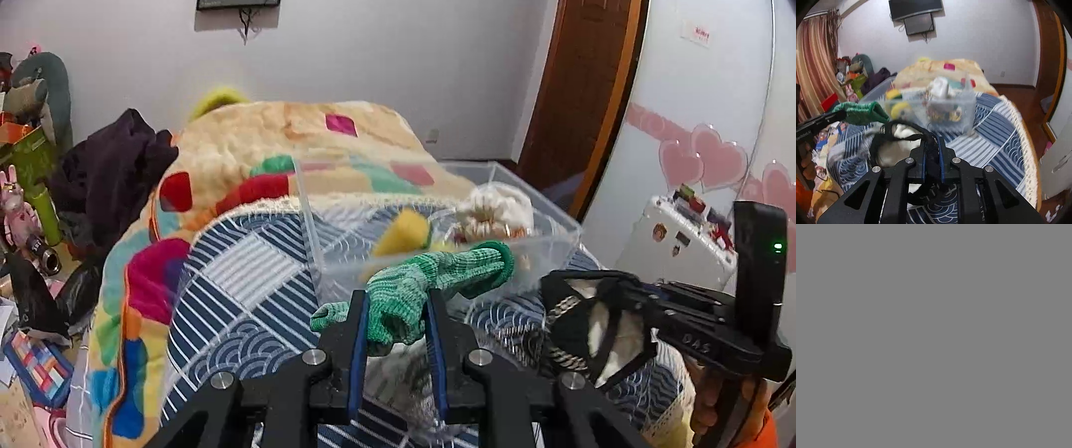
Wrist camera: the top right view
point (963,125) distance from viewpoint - 18.6 centimetres.
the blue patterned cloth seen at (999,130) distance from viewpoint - 17.6 centimetres.
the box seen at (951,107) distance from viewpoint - 16.4 centimetres.
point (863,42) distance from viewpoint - 124.7 centimetres.
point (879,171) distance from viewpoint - 6.1 centimetres.
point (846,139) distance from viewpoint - 22.8 centimetres.
